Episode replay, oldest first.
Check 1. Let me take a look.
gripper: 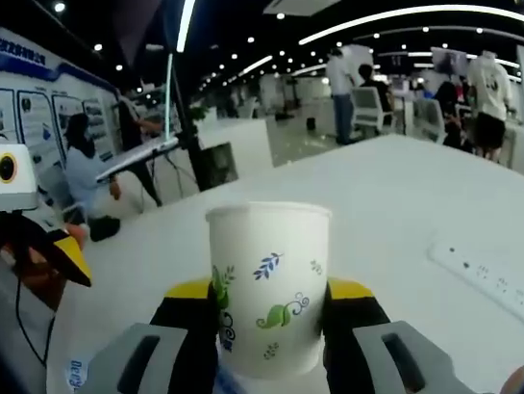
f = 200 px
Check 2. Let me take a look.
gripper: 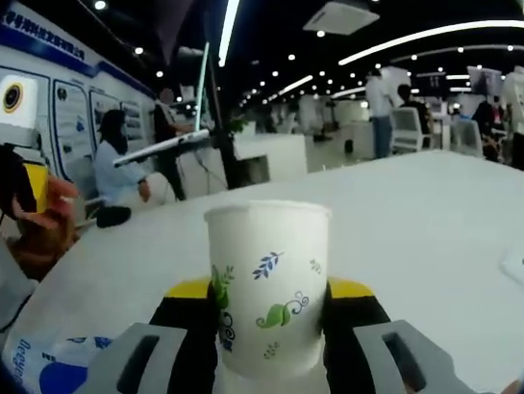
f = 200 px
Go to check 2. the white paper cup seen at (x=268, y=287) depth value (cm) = 7.3
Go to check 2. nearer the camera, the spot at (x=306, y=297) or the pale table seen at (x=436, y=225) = spot at (x=306, y=297)
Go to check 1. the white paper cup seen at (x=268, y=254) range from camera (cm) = 7.9
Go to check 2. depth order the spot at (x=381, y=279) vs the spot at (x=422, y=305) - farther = spot at (x=381, y=279)
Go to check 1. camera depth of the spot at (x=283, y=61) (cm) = 444.5
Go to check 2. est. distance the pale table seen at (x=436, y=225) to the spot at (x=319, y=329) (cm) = 22.0
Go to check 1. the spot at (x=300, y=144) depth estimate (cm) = 374.0
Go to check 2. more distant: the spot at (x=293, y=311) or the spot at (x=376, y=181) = spot at (x=376, y=181)
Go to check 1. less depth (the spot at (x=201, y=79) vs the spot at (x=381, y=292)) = spot at (x=381, y=292)
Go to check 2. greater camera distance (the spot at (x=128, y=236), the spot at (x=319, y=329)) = spot at (x=128, y=236)
